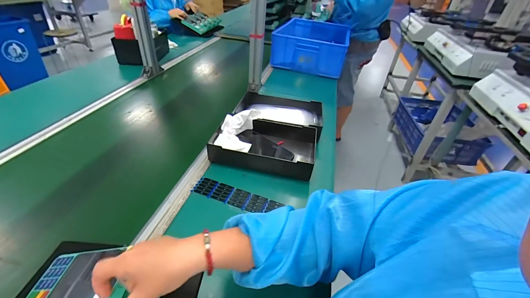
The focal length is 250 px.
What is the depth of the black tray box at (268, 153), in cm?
63.6
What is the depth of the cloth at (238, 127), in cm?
65.5
